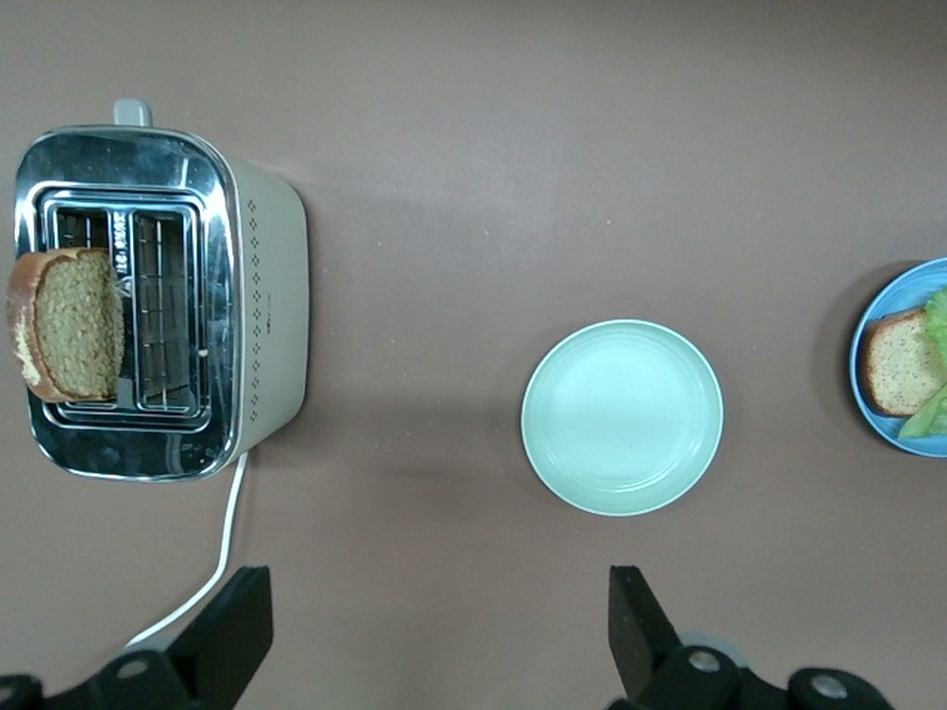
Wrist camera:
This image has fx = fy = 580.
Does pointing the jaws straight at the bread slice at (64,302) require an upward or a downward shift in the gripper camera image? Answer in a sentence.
In the gripper's camera frame, the direction toward the bread slice at (64,302) is up.
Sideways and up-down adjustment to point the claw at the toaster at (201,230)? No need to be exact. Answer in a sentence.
For a straight-on approach to the toaster, shift the end effector 0.18 m to the left and 0.13 m up.
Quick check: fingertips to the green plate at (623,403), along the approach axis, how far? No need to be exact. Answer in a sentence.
Along where the gripper points, the separation between its tips and the green plate is 0.42 m.
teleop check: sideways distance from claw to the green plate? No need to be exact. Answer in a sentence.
Centering the tool tip on the green plate calls for a sideways translation of 0.16 m to the right.
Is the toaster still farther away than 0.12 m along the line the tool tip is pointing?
Yes.
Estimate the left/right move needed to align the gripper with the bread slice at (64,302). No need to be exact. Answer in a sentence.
The horizontal offset in the image from the tool tip to the bread slice at (64,302) is 0.26 m to the left.
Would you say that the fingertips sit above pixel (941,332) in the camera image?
No.
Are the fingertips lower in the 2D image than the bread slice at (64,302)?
Yes.
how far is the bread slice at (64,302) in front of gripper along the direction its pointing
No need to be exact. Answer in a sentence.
The forward offset of the bread slice at (64,302) from the gripper's fingertips along the gripper's pointing direction is 0.21 m.
